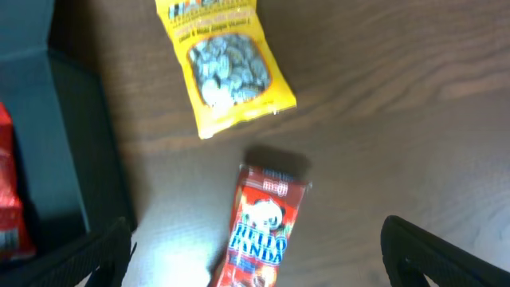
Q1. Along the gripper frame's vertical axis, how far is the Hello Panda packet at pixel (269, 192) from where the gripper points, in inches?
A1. 3.0 inches down

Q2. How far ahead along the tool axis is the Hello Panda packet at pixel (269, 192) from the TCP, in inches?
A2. 5.3 inches

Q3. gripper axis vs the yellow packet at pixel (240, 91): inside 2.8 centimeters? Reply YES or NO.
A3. YES

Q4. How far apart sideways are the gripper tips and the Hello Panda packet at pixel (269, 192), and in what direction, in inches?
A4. 0.6 inches right

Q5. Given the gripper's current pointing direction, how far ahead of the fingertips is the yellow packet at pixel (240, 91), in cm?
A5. 19.5 centimeters

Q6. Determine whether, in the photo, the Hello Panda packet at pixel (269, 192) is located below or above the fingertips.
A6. above

